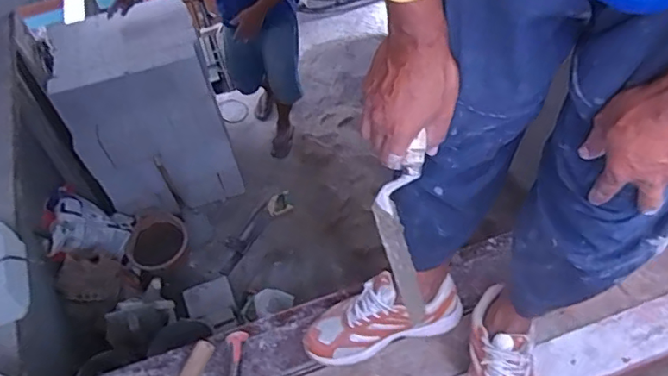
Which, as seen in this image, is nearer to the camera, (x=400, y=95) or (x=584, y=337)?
(x=400, y=95)

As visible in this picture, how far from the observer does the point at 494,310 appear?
84.2 cm

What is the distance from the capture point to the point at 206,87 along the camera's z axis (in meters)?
2.32

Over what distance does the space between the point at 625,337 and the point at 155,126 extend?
6.171 feet

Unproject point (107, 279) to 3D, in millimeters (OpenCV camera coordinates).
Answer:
(-873, 354, 2011)

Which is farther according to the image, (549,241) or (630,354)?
(630,354)

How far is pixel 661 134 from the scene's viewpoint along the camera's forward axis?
44.4 centimetres

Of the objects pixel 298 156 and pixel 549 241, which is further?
pixel 298 156

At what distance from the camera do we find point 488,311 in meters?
0.85

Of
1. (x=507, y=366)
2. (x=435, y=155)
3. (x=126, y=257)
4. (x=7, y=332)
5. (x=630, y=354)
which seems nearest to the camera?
(x=435, y=155)

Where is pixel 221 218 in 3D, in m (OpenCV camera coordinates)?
(-0.534, 0.146, 2.496)

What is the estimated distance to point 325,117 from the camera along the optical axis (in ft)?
9.21

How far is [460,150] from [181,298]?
1.83m

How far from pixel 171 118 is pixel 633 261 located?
1942mm

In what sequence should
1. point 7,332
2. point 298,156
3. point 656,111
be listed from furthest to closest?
point 298,156 → point 7,332 → point 656,111

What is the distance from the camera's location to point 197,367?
3.004ft

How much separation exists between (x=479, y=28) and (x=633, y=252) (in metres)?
0.33

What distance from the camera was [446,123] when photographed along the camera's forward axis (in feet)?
1.84

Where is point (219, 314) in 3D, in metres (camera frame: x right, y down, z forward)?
(-0.473, 0.523, 2.159)

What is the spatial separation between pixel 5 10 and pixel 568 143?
1.91 meters

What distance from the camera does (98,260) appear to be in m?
2.02

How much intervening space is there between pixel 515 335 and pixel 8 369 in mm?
960

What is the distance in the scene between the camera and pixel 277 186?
2604 mm
